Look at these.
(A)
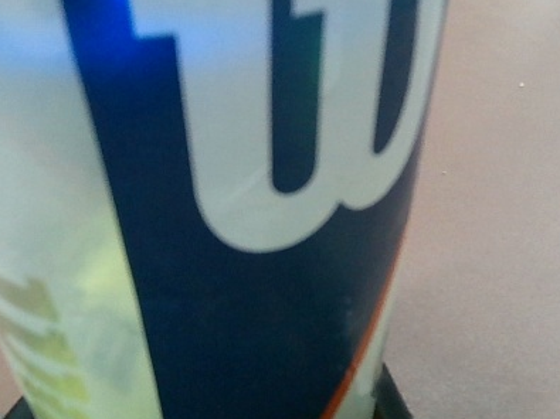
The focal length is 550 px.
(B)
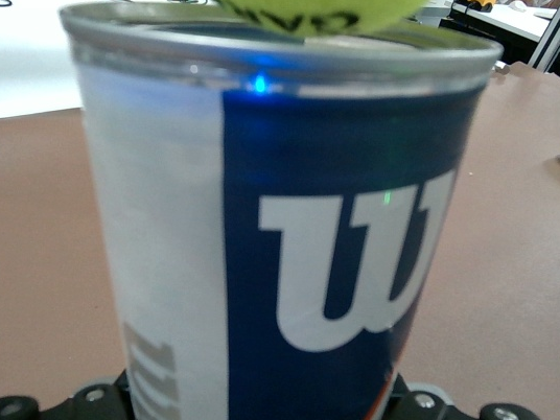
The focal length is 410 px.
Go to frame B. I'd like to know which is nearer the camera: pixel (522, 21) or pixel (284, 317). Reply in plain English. Between pixel (284, 317) and pixel (522, 21), the nearer to the camera turns out to be pixel (284, 317).
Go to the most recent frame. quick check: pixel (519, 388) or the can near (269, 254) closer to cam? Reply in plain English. Of pixel (519, 388) and the can near (269, 254), the lower depth value goes to the can near (269, 254).
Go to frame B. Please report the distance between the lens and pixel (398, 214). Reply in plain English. From the lens, pixel (398, 214) is about 7.3 centimetres away.
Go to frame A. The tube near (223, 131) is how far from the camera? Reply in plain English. The tube near (223, 131) sits 6.7 centimetres from the camera.
